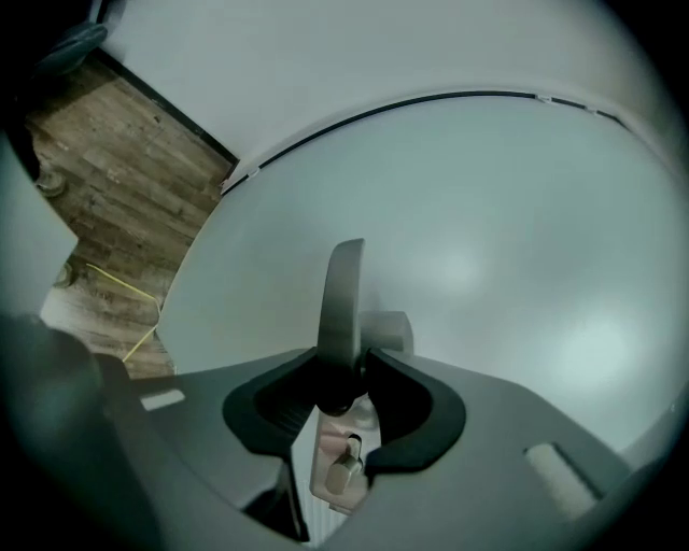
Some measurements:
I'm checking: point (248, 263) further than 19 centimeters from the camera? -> Yes.
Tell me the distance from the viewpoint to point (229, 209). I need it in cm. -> Around 68.5 centimeters.
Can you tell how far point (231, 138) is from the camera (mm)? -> Around 678 millimeters.
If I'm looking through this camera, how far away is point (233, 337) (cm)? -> Around 37.0 centimeters.
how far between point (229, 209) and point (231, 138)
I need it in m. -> Around 0.487 meters.
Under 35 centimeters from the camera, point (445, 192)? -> Yes.
